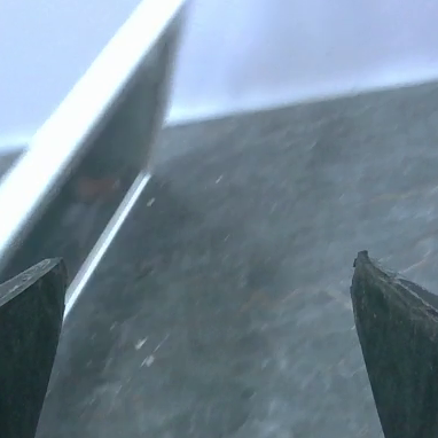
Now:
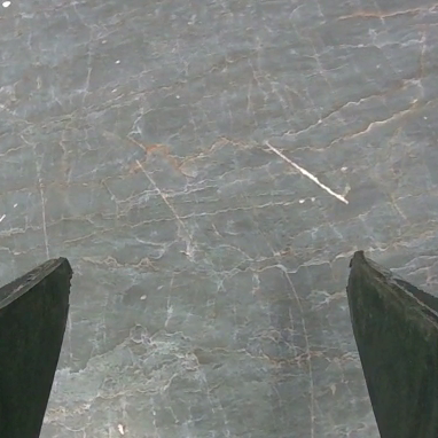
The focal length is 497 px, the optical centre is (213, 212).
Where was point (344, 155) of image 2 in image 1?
hidden
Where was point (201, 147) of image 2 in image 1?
[285, 293]
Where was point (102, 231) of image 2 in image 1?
[224, 352]
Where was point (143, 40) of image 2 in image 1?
[242, 223]
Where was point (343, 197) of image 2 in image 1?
hidden
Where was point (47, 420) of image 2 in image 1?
out of view
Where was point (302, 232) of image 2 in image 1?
[356, 347]
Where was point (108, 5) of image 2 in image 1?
[217, 200]
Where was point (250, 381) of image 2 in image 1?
out of view
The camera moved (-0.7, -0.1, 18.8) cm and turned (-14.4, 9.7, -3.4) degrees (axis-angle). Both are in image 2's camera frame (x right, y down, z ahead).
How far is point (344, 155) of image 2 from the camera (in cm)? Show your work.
Same point in image 1: hidden, so can't triangulate
Estimated depth ≈ 31.9 cm
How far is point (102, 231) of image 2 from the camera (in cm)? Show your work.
Same point in image 1: (224, 352)
Lens distortion: small
With the camera's turn undone = (224, 352) rotated by (14.4, -9.7, 3.4) degrees = (136, 222)
Shift in x = 136 − 102 = 34 px
Pixels from centre = 136 − 213 = -77 px
Depth = (focal length × move right − pixels from centre × move ahead) ÷ shift = (497 × (-0.7) − (-77) × 18.8) ÷ 34 = (-347.9 − (-1447.6)) ÷ 34 = 1099.7 ÷ 34 = 32.3 cm
